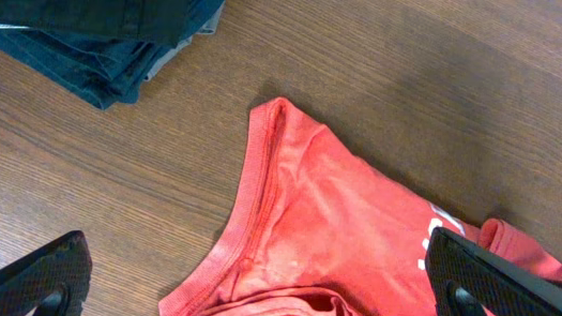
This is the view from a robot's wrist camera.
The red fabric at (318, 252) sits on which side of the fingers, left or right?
Looks like right.

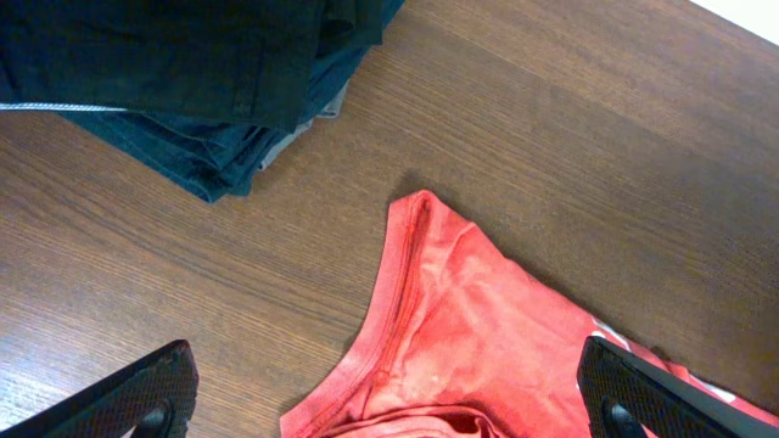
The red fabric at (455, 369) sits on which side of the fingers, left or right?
Looks like right.

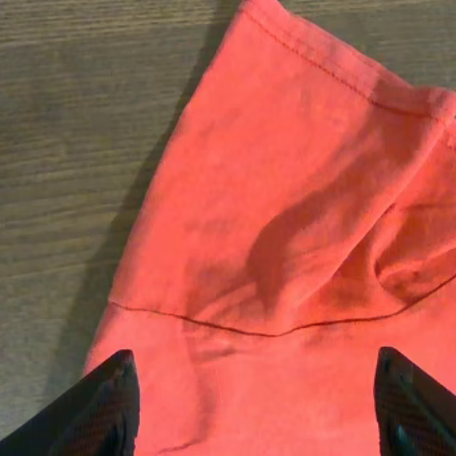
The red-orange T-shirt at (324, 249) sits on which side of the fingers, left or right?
Looks like right.

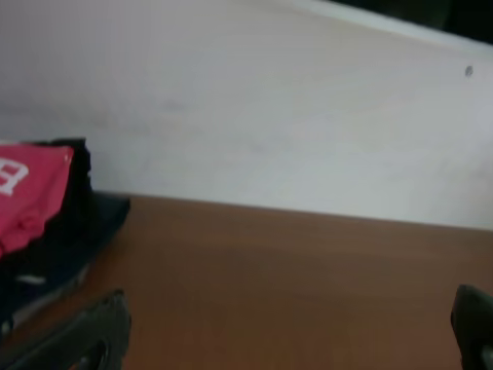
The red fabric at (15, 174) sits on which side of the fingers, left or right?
Looks like left.

